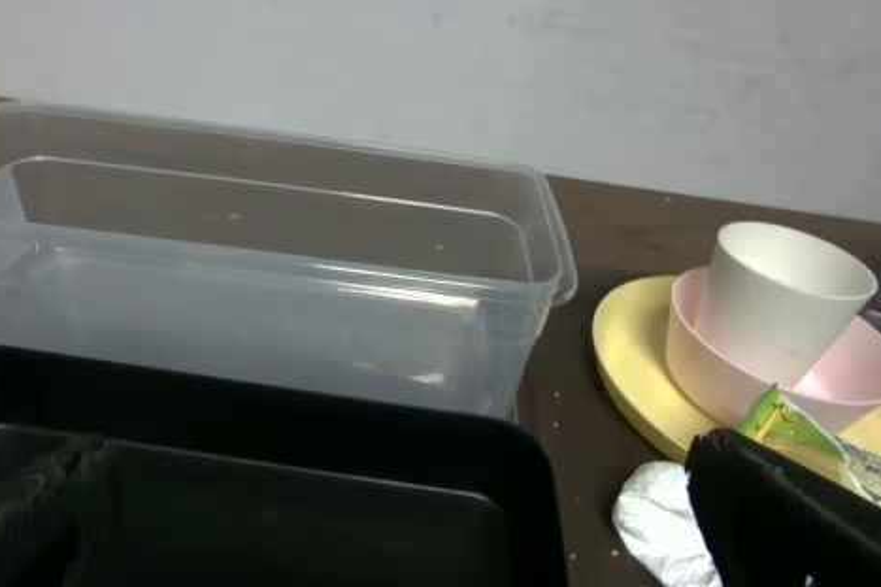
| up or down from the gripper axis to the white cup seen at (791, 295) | down |
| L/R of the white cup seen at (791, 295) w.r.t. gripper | right |
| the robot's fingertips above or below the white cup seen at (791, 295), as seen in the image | below |
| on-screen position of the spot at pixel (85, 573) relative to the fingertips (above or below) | below |
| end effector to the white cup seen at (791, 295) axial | 18.6 cm |
